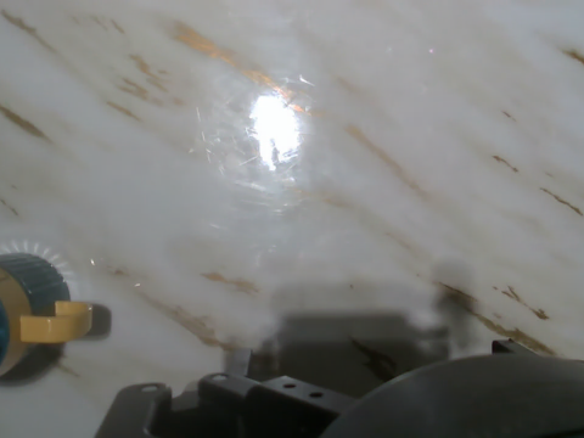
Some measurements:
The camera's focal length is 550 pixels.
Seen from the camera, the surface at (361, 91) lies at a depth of 425 mm.
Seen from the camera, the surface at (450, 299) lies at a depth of 429 mm.
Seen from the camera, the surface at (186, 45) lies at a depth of 421 mm.
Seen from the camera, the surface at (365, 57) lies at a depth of 424 mm.
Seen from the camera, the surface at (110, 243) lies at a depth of 423 mm.
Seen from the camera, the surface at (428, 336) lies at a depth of 429 mm.
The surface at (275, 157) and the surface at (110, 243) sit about 145 mm from each other.
